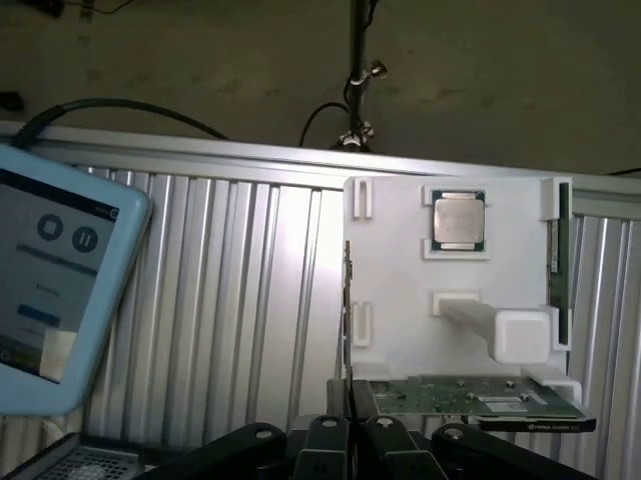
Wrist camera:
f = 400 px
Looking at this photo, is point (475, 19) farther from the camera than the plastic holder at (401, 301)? Yes
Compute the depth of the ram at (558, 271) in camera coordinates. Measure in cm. The ram at (558, 271) sits about 33.0 cm away.
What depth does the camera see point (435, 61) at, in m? It's about 1.252 m away.
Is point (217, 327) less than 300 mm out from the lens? No
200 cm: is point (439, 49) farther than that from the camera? No
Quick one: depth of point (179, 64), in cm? Maybe 129.3 cm.
